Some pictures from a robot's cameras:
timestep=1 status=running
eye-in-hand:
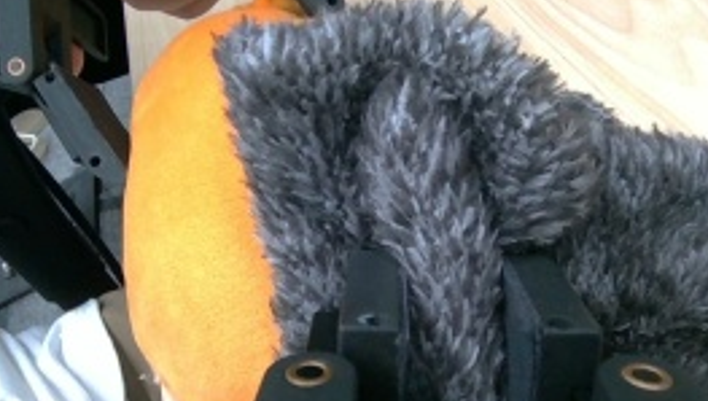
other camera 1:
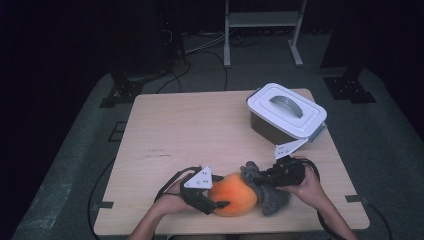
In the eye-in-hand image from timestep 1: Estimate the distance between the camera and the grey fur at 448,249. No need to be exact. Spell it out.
eight centimetres
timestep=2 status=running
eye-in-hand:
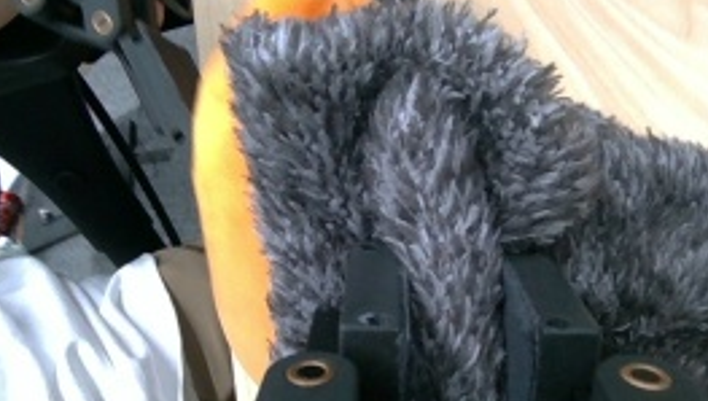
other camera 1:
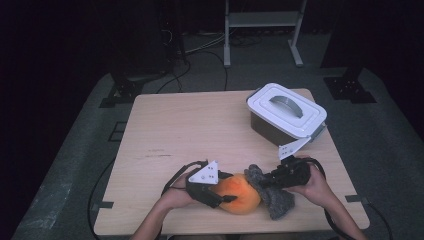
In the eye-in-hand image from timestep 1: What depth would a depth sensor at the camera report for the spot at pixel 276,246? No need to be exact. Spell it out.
nine centimetres
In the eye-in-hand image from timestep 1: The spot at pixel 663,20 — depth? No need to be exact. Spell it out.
twenty-four centimetres
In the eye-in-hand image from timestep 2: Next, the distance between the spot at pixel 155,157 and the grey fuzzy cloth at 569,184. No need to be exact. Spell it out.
one hundred forty-nine centimetres
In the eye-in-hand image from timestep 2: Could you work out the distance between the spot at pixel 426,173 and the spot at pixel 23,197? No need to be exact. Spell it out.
one hundred sixty-eight centimetres
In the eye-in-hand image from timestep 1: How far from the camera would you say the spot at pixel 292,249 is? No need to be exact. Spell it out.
nine centimetres
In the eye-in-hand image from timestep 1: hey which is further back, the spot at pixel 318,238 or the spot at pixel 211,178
the spot at pixel 211,178
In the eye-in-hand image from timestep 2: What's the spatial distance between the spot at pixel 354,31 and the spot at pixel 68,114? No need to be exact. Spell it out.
forty-two centimetres
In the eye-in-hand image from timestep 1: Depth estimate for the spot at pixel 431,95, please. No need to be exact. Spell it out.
eight centimetres
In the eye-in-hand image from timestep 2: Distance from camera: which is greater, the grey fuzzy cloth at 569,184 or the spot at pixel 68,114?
the spot at pixel 68,114
